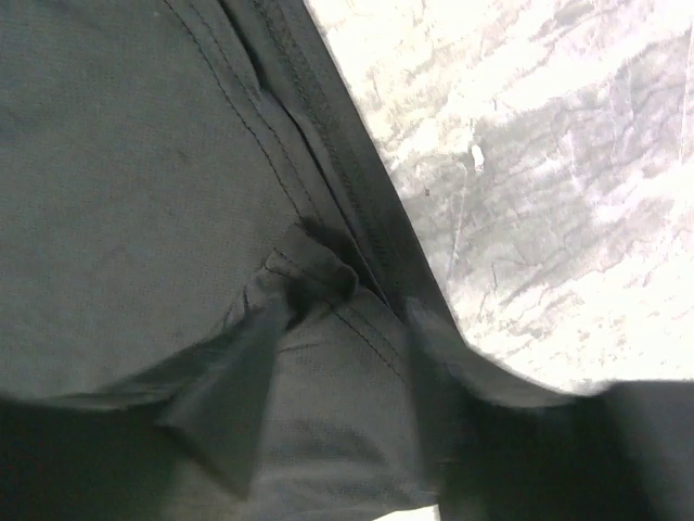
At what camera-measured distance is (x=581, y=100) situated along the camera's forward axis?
14.1 centimetres

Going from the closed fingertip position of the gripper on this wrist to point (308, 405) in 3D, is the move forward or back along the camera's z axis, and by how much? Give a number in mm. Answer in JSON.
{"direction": "forward", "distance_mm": 39}

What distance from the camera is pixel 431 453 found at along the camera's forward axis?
94 mm

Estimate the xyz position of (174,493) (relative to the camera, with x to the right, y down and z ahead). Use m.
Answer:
(-0.029, 0.038, 0.067)

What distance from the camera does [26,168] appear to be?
0.156 m

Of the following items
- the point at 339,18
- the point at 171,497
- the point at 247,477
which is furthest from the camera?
the point at 339,18

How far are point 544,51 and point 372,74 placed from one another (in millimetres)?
56

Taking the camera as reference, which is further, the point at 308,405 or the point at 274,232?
the point at 308,405

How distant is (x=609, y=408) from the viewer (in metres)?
0.033

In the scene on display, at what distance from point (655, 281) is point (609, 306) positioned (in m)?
0.019

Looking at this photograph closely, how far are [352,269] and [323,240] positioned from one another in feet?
0.052

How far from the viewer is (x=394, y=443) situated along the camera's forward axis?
0.193 meters

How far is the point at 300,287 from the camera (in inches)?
6.50

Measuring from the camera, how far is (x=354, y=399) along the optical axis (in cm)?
18.7

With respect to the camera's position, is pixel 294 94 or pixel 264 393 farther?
pixel 294 94

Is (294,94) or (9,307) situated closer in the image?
(294,94)

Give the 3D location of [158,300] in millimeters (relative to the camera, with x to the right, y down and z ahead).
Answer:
(-80, 17, 173)

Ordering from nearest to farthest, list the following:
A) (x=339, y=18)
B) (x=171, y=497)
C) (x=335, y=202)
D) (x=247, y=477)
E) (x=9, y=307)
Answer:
(x=171, y=497) → (x=247, y=477) → (x=339, y=18) → (x=335, y=202) → (x=9, y=307)

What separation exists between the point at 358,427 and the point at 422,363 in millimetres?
102

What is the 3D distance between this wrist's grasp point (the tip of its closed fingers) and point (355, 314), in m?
0.022

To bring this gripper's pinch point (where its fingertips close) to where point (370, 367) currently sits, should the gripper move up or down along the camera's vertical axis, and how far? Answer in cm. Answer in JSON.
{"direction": "down", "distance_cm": 2.8}

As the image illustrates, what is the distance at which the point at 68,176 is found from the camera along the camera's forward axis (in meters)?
0.156

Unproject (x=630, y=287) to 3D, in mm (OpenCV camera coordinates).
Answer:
(107, 11, 164)

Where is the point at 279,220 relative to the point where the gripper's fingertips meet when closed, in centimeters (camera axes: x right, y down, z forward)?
(-2.3, -3.2, 1.0)

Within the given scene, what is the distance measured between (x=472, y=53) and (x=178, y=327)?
0.152m

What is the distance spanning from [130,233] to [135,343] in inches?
1.95

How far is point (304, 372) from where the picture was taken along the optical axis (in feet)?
0.596
